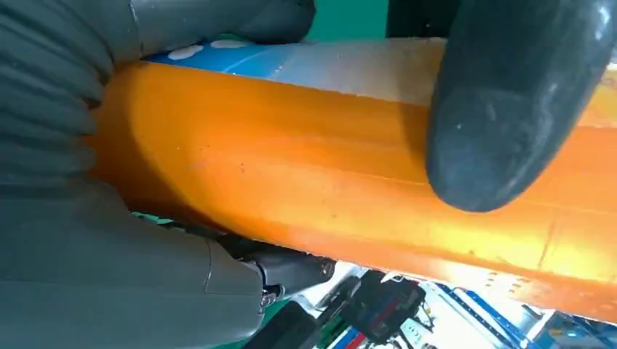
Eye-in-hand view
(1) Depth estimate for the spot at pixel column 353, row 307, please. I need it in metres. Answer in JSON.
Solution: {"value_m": 1.653}
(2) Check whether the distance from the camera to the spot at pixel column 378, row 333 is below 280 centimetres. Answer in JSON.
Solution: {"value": true}
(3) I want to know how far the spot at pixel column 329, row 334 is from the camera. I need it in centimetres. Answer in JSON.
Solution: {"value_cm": 209.7}
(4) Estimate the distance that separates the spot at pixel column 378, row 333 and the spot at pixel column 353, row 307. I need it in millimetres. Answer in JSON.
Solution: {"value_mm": 178}
